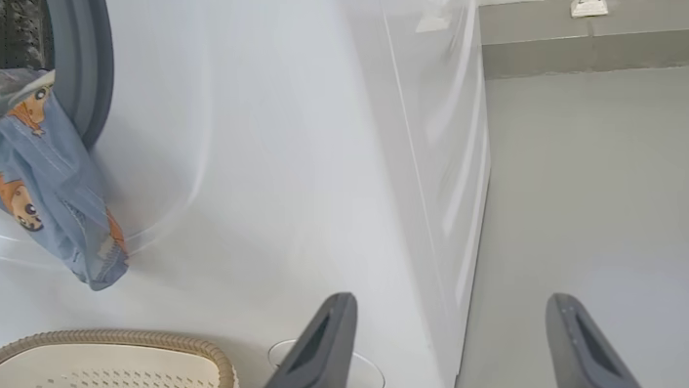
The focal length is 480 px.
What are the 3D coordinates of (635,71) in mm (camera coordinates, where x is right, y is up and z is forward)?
(514, 221, 780)

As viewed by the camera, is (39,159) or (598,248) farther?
(598,248)

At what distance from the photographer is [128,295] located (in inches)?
16.03

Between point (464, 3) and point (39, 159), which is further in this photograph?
point (464, 3)

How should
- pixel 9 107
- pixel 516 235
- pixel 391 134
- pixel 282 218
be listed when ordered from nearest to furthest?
pixel 391 134 → pixel 282 218 → pixel 9 107 → pixel 516 235

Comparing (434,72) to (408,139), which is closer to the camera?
(408,139)

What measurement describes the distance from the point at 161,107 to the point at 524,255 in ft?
1.346

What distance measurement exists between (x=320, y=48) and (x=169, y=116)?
117 millimetres

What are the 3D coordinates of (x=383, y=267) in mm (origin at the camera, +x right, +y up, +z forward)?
(24, -46, 295)

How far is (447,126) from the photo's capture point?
1.238 ft

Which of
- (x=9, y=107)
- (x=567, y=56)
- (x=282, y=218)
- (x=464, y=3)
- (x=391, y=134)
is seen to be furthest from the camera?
(x=567, y=56)

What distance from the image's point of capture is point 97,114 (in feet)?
1.024

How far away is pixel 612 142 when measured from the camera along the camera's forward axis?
64.7 cm

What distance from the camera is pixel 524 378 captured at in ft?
1.357

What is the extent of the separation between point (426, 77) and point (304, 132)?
11.3 centimetres

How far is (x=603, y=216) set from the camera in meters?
0.540

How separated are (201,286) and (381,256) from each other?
150 mm

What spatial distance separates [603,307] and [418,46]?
0.333 m

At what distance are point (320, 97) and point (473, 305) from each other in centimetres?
34.4

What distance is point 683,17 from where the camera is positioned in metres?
0.759

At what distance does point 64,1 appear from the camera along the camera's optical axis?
265 mm

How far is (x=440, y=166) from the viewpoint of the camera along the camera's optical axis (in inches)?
14.08

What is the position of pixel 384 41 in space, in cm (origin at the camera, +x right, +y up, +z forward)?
(2.0, 7.6, 24.4)
